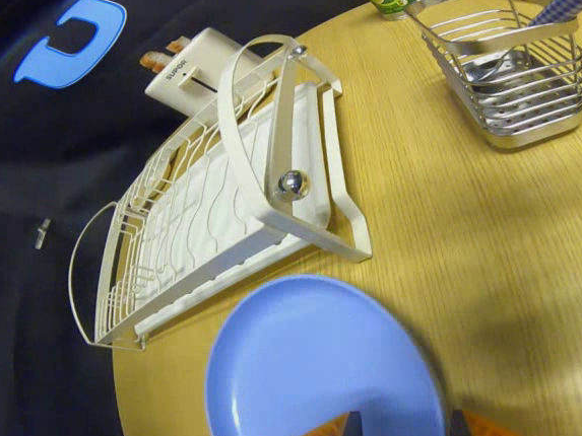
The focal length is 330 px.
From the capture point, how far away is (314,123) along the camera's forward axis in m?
0.29

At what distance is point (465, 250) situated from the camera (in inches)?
6.52

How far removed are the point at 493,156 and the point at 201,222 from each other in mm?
312

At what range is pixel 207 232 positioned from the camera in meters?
0.36

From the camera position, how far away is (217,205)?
0.37 m

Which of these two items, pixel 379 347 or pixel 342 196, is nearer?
pixel 379 347

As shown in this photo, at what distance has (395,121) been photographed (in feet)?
0.85

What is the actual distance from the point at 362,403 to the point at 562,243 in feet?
0.50

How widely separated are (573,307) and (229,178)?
355 mm

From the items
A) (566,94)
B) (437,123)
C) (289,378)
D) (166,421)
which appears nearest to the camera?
(566,94)

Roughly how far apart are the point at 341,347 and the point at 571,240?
0.15 meters

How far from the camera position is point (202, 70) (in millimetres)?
398

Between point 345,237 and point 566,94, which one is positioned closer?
point 566,94

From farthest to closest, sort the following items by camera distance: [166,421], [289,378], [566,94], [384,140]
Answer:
1. [166,421]
2. [384,140]
3. [289,378]
4. [566,94]

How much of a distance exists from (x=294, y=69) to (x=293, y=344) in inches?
10.38

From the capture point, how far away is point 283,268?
10.34 inches

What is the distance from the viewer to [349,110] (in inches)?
12.26

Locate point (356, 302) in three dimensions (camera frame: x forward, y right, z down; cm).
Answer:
(18.0, 3.6, 5.5)

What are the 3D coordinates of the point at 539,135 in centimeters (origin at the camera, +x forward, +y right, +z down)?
(15.0, 13.5, -6.5)

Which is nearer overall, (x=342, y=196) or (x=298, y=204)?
(x=342, y=196)

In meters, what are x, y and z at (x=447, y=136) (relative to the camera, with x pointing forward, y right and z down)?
(0.215, 0.105, -0.072)

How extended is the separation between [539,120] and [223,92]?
17.5cm

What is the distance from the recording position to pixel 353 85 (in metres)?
0.34
